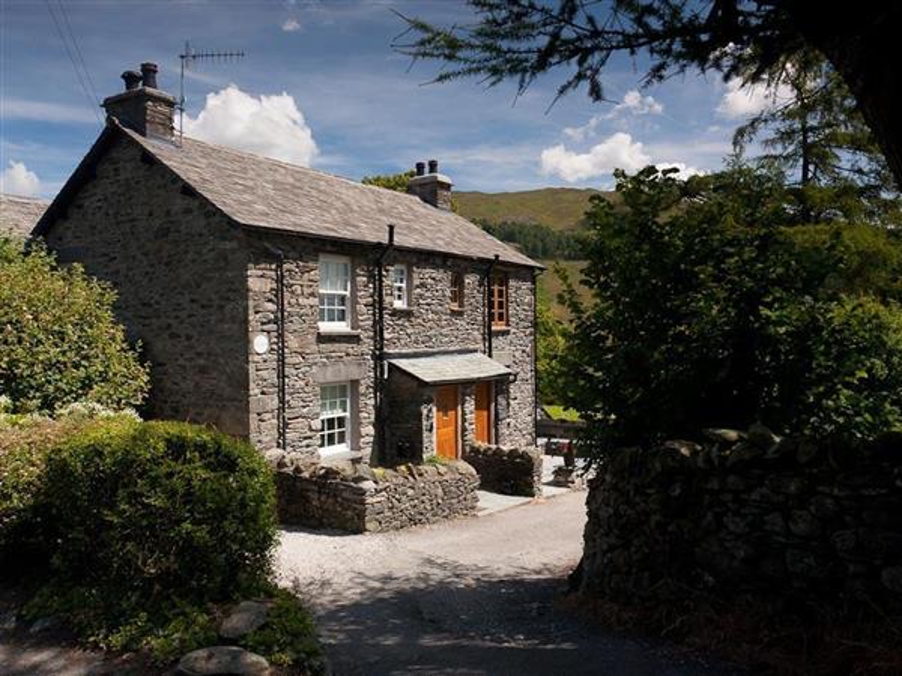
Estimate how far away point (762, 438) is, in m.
6.18
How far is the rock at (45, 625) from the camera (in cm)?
633.6
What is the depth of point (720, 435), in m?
6.55
